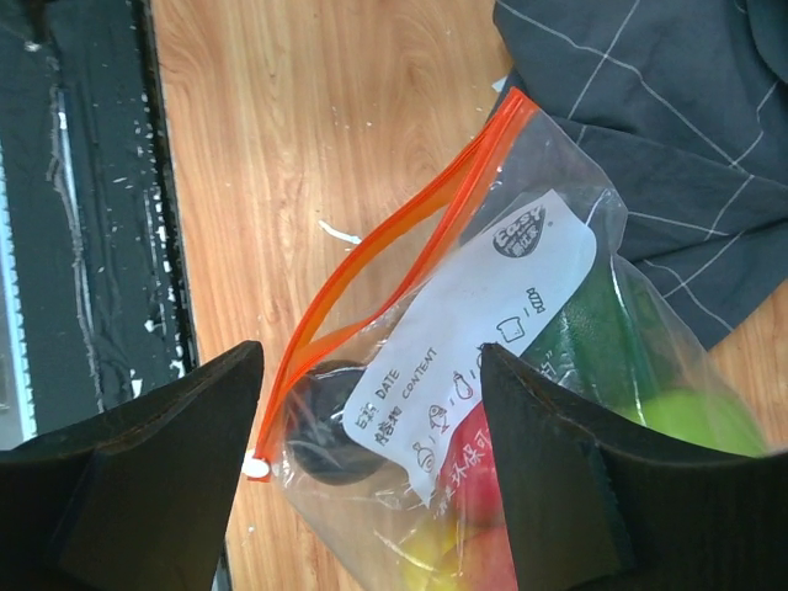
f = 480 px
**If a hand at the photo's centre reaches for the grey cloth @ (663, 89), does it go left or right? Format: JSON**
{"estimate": "right"}

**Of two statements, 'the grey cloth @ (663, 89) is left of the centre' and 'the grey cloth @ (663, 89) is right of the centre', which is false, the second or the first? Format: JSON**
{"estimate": "the first"}

